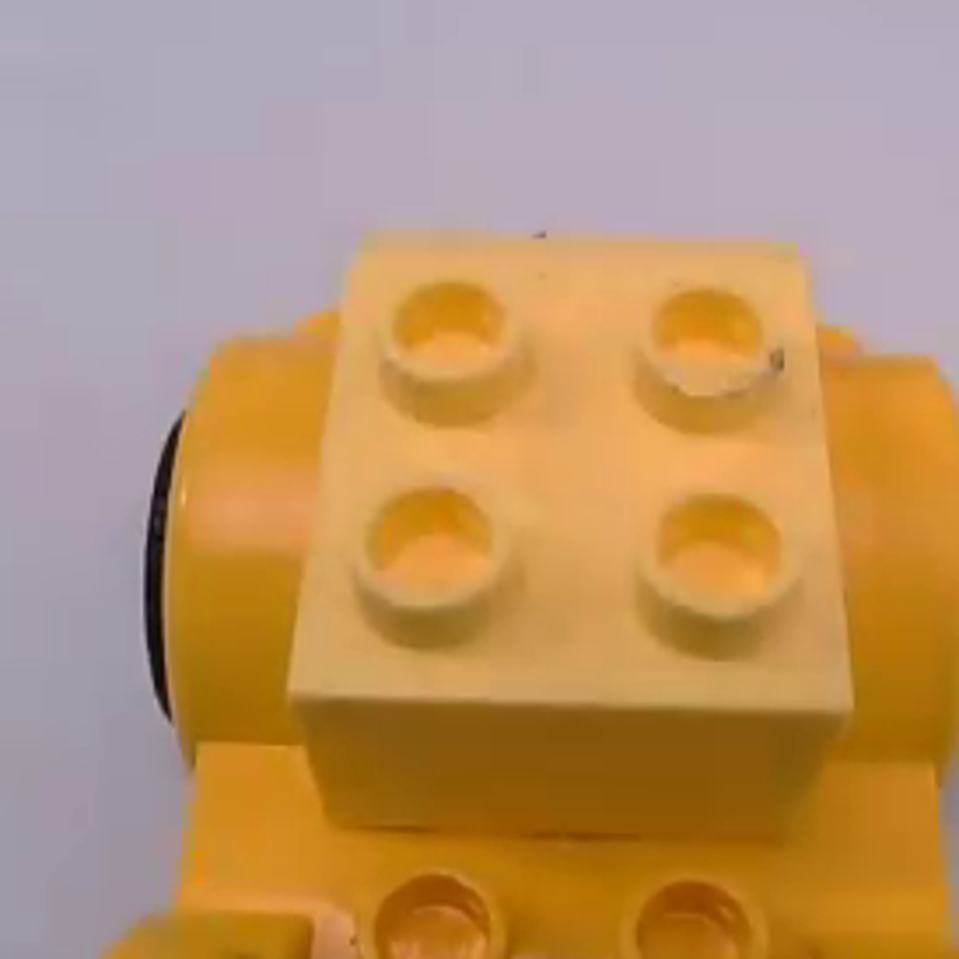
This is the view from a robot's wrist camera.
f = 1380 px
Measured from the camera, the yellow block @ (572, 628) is 3.2 in away.
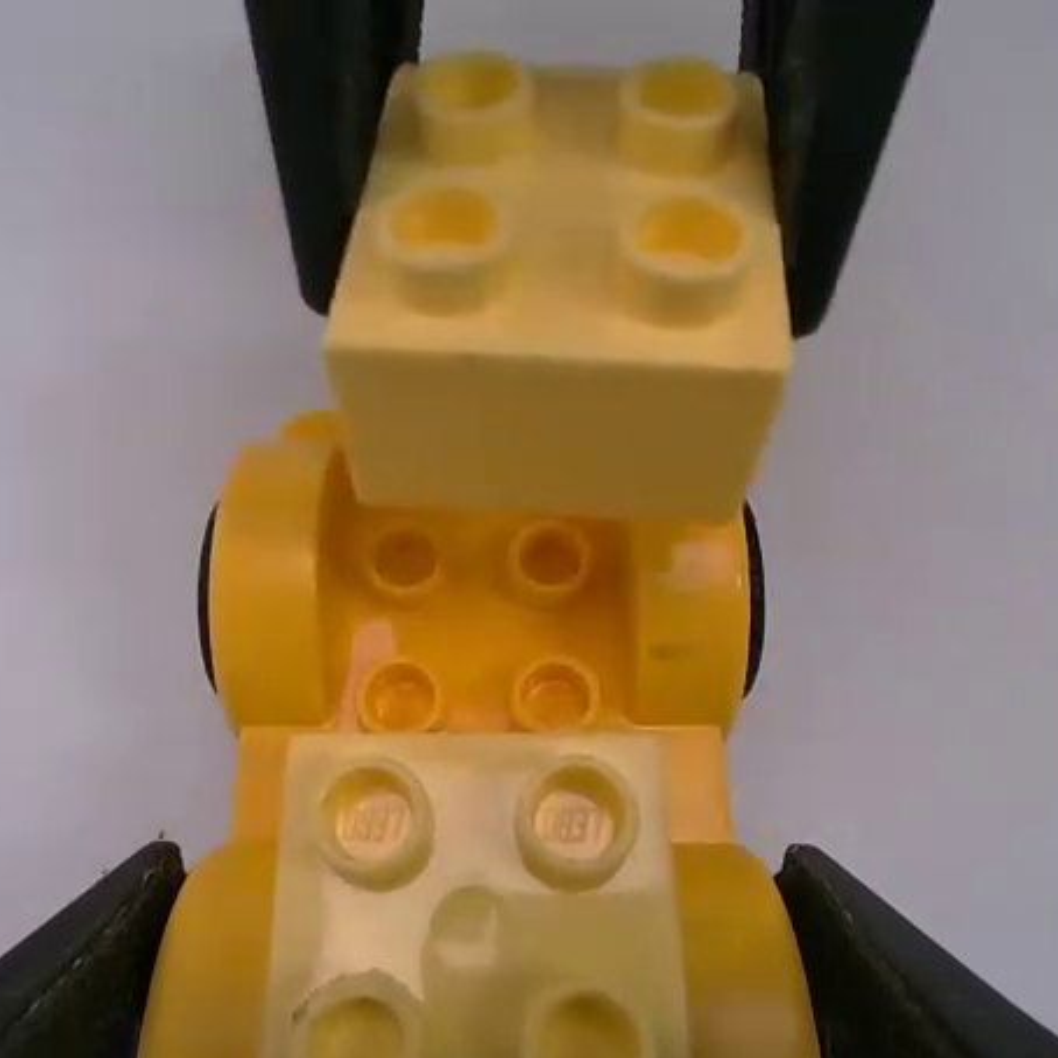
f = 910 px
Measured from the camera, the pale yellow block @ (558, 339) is 2.4 in away.
